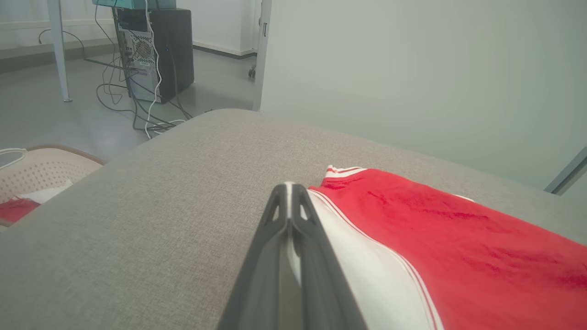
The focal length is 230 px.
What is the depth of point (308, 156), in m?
0.324
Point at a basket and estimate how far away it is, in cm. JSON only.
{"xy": [41, 171], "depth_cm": 59.3}
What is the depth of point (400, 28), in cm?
55.6
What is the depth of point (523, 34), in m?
0.493
